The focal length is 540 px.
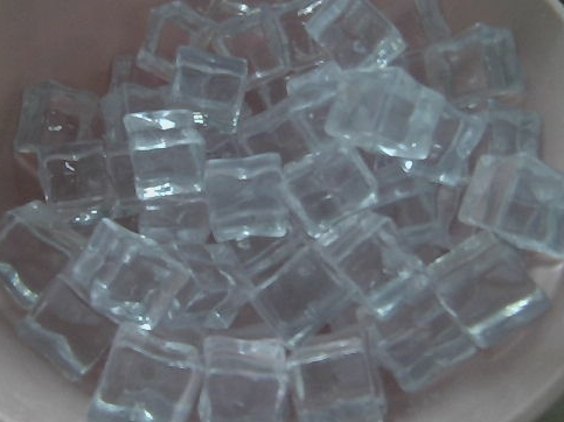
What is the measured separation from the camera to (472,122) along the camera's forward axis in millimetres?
182

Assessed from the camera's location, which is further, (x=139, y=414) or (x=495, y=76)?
(x=495, y=76)

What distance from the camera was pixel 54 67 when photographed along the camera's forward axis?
0.203 m

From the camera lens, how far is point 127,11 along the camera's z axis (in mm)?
211

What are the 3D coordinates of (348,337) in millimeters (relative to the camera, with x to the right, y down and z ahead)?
(18, 35, 153)

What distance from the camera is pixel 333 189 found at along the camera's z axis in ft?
0.582

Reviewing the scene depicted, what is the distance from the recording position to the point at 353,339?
0.152 metres

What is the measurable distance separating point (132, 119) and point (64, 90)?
0.038 meters

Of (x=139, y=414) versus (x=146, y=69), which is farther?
(x=146, y=69)

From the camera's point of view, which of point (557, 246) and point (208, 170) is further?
point (208, 170)

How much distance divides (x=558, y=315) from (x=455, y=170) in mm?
55

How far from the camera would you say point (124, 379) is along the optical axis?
0.142m

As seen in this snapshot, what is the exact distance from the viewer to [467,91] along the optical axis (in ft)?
0.638

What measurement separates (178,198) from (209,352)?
55 millimetres

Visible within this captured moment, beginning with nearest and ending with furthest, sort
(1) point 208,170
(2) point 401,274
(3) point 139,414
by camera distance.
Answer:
(3) point 139,414 < (2) point 401,274 < (1) point 208,170

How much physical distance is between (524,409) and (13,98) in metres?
0.186

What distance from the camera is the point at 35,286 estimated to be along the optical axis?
0.544 ft

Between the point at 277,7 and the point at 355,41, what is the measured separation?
0.036 m

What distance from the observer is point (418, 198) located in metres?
0.181

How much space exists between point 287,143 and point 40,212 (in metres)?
0.087

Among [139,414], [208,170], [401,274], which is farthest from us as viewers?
[208,170]

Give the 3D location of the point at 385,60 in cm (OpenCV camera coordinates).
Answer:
(3.8, -5.5, 19.7)

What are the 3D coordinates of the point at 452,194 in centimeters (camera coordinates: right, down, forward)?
(5.6, -0.6, 18.2)
